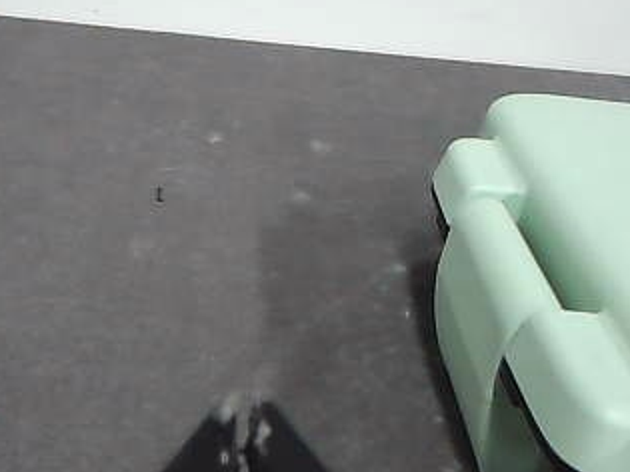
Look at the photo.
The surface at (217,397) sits 336 millimeters from the camera.
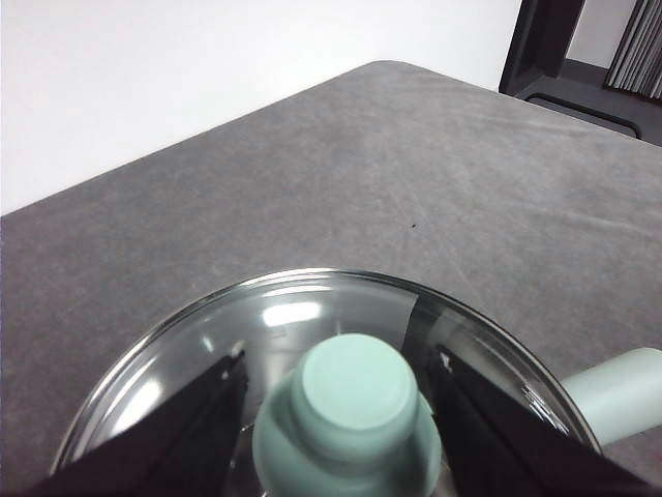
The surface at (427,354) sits 184 millimeters from the camera.
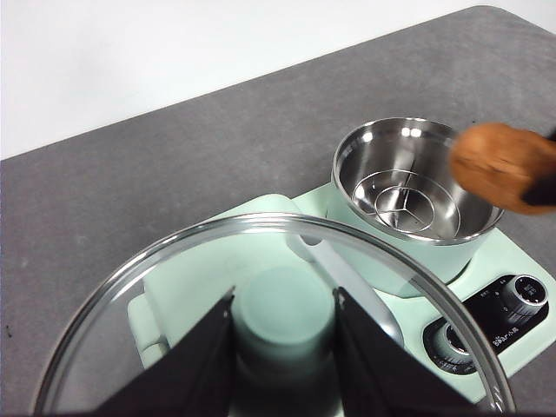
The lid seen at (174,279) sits 218 millimeters from the camera.
